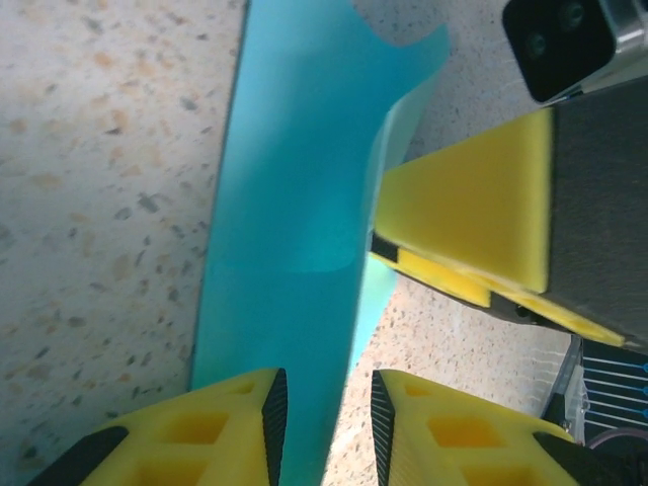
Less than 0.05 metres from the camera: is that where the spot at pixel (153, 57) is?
no

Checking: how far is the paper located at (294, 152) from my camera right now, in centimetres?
12.1 centimetres

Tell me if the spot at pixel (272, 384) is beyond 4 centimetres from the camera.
yes

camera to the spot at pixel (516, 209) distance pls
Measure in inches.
3.0 inches

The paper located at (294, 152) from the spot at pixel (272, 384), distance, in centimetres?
7.0 centimetres

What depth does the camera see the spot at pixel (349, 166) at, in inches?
5.5 inches

